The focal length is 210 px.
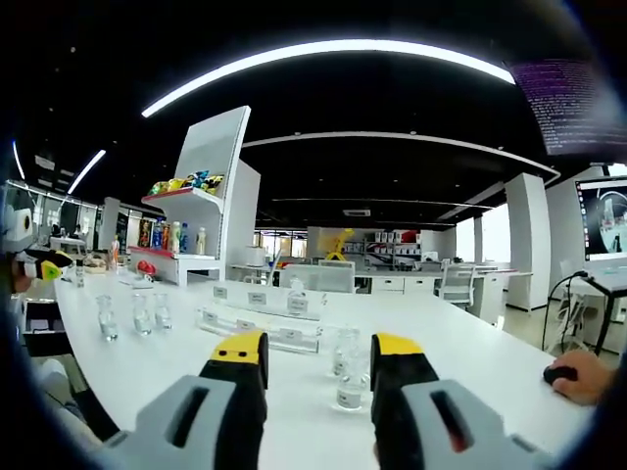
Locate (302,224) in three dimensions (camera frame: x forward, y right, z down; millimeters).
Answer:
(5642, -539, -295)

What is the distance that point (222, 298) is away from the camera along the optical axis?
49.7cm

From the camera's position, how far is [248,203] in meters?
3.621

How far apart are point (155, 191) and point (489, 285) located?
374.2 centimetres

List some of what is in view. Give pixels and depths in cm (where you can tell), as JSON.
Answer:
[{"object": "clear reagent rack", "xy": [287, 338]}, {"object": "mouse", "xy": [574, 377]}, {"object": "white display shelf", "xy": [201, 210], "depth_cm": 120.2}, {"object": "white table", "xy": [509, 362]}]

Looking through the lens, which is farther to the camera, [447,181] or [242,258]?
[447,181]

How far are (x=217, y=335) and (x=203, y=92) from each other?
9.575ft

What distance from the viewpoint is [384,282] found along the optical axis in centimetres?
237.1

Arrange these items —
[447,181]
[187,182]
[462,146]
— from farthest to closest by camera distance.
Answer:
[447,181]
[462,146]
[187,182]

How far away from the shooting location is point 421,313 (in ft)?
2.323

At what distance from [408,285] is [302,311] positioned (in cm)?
217.9

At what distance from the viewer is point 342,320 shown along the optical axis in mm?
649

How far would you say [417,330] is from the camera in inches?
20.67

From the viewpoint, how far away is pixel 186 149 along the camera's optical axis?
143.4cm

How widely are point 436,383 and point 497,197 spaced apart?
5.876 m

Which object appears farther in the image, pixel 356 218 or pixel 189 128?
pixel 356 218

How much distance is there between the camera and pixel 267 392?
23.8 cm

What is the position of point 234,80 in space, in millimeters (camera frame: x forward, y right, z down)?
(1833, -1069, -1896)
